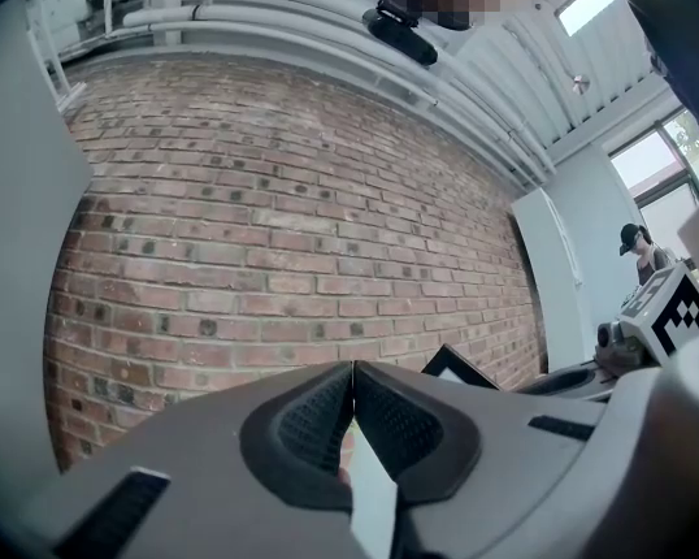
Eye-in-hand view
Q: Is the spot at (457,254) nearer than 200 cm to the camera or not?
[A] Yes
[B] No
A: A
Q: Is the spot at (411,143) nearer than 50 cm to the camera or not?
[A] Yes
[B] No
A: B
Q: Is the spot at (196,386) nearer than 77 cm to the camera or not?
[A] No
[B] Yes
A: B
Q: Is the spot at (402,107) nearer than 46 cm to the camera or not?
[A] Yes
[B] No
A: B
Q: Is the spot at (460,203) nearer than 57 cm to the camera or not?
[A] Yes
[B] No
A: B
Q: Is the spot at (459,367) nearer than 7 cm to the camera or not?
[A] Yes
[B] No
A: B
